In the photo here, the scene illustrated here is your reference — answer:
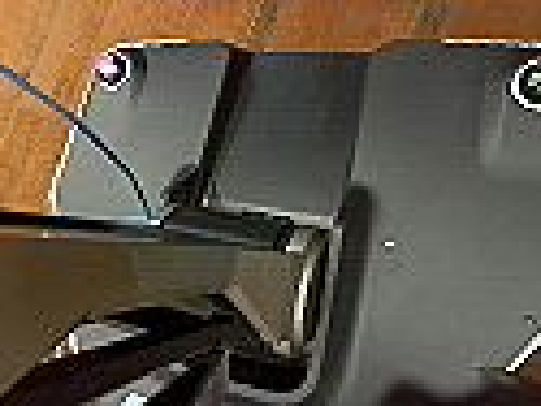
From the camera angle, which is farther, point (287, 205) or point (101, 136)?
point (101, 136)

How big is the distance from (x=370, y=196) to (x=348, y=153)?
0.238 ft

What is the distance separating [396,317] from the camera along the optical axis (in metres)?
0.37

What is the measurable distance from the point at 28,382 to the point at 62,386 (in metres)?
0.01

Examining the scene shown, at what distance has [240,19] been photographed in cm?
82.4

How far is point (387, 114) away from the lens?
0.42 meters

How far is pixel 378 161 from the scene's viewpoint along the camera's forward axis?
0.41 m

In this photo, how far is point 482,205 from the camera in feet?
1.22

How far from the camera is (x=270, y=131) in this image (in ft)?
1.64

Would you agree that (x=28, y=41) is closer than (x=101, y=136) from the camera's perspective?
No

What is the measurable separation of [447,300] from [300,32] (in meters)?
0.61

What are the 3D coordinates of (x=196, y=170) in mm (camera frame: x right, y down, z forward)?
(-90, -40, 491)

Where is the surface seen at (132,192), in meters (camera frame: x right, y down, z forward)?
(-0.183, -0.015, 0.533)

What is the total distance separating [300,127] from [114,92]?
0.28 meters

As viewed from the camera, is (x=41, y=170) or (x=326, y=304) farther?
(x=41, y=170)

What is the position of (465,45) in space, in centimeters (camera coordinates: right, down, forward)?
(20.8, -16.9, 40.6)

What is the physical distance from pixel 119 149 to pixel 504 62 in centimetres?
48.0

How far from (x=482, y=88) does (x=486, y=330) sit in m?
0.24

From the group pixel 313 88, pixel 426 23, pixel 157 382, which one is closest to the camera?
pixel 157 382

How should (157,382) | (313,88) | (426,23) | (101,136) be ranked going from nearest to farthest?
(157,382), (313,88), (101,136), (426,23)

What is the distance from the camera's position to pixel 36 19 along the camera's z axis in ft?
3.50

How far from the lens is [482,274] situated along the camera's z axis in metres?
0.36

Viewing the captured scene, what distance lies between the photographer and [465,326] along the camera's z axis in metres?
0.35
